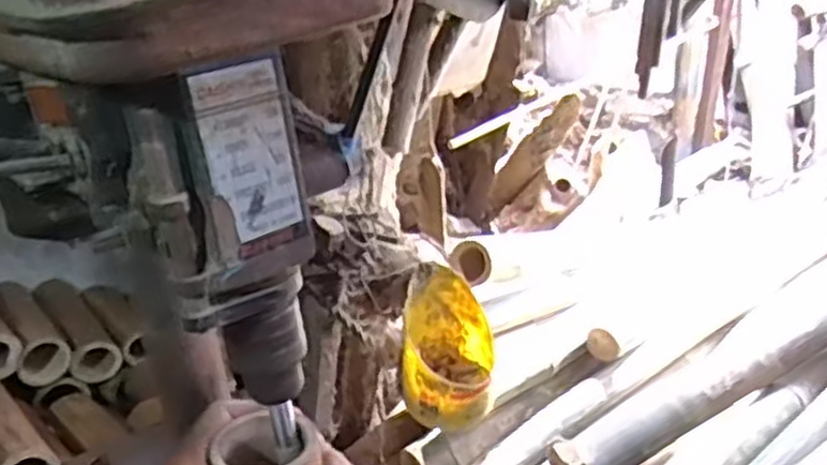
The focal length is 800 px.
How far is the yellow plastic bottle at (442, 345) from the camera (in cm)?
80.0
